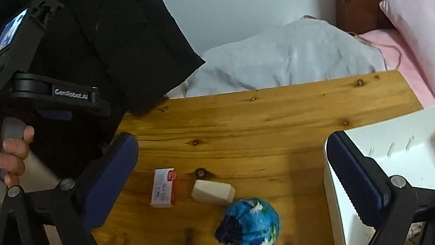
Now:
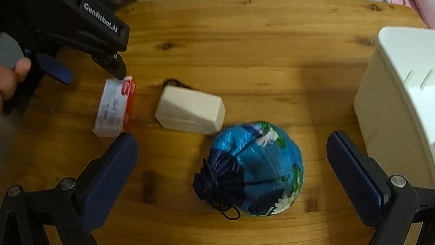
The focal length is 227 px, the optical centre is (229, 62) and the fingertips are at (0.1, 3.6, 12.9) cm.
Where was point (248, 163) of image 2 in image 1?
[244, 222]
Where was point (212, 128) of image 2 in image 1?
[226, 202]
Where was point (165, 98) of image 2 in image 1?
[196, 186]
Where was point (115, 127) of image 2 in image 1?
[165, 202]
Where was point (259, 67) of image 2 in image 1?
[260, 157]
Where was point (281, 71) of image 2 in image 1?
[276, 158]
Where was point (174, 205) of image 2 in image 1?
out of view
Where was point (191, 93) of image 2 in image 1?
[212, 183]
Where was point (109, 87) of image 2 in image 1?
[158, 175]
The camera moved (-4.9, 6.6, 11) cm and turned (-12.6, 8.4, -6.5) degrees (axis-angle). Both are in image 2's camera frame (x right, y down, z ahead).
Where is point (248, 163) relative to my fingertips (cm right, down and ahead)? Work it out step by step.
Same point in image 1: (244, 222)
Lens distortion: large, but it mostly cancels out here
Without the rotation = (244, 222) rotated by (12.6, -8.4, 6.5) degrees = (197, 156)
Shift in x = 197 − 248 = -51 px
Pixels from centre = 197 − 229 = -32 px
Depth = (focal length × move right − pixels from centre × move ahead) / shift = (227 × (-4.9) − (-32) × 11) / (-51) = (-1112.3 − (-352)) / (-51) = -760.3 / (-51) = 14.9 cm
Right of the camera ≈ 1.3 cm
Down from the camera ≈ 7.1 cm
Offset = (right, down, depth) − fingertips = (1.3, 7.1, 14.9) − (0.1, 3.6, 12.9) = (1.2, 3.5, 2.0) cm
Would closing now pinch that exact spot? no
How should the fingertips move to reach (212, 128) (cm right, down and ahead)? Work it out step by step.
Same point in image 1: (226, 202)
Lens distortion: too large to triangulate
Estimated depth ≈ 19.6 cm
Right of the camera = (x − centre x) × depth / focal length = (212 − 229) × 19.6 / 227 = -1.5 cm
Down from the camera = (y − centre y) × depth / focal length = (128 − 62) × 19.6 / 227 = 5.7 cm
Offset = (right, down, depth) − fingertips = (-1.5, 5.7, 19.6) − (0.1, 3.6, 12.9) = (-1.6, 2.1, 6.7) cm
Would closing now pinch that exact spot? no
